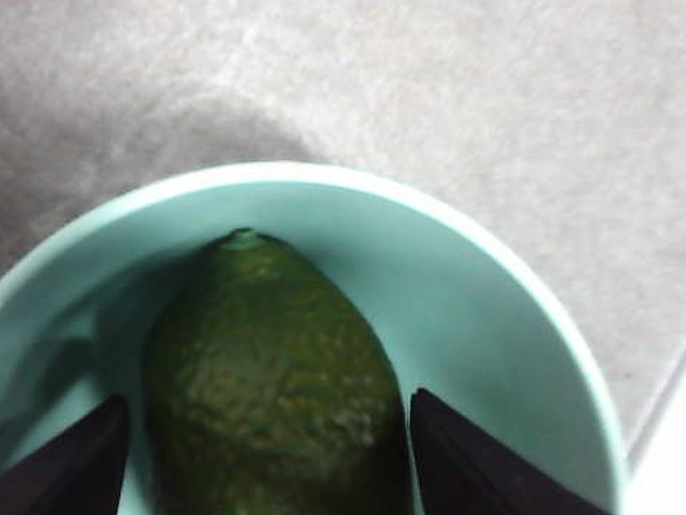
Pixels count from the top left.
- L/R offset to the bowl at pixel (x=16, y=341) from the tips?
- left: 4.4 cm
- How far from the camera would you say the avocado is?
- ~9.8 cm
